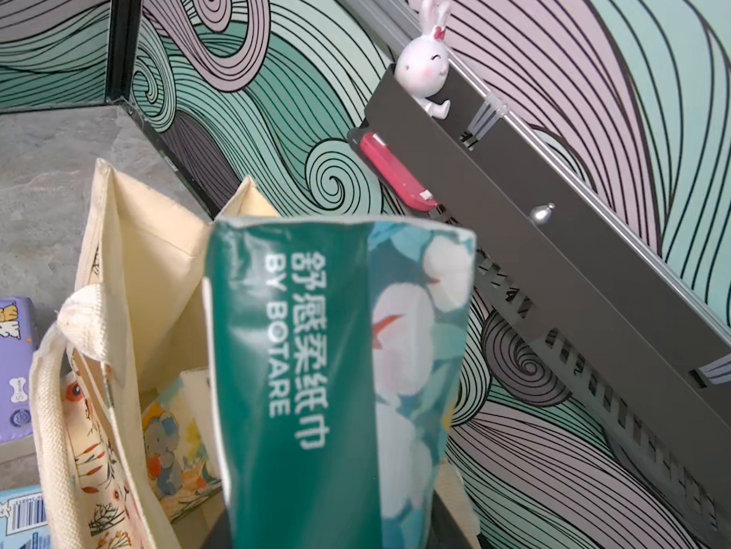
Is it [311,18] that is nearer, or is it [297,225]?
[297,225]

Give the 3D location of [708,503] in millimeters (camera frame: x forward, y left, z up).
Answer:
(286, -231, -146)

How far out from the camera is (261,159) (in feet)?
1.883

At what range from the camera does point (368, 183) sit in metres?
0.497

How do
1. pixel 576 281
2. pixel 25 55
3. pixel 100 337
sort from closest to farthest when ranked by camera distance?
pixel 100 337
pixel 576 281
pixel 25 55

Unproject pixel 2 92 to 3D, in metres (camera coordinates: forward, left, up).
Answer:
(0.538, 0.552, 0.257)

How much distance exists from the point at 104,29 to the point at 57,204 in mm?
296

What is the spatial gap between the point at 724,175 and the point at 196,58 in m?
0.631

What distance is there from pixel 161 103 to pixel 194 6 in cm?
16.7

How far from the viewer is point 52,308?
16.42 inches

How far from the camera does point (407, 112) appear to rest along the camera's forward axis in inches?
10.86

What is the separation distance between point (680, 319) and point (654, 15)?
222 millimetres

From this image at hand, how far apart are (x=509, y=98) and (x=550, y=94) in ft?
0.112

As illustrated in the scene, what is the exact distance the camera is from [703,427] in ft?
0.851

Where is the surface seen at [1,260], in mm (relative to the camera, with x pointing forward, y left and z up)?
(412, 427, 15)

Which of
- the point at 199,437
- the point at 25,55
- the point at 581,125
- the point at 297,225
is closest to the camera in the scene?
the point at 297,225

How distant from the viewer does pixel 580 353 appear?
0.276m

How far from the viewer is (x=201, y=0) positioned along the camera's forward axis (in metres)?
0.529

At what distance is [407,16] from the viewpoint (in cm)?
37.4

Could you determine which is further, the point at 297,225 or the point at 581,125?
the point at 581,125

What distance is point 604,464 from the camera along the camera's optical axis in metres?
0.469

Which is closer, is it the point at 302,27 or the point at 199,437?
the point at 199,437

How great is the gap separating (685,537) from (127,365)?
57.7 centimetres
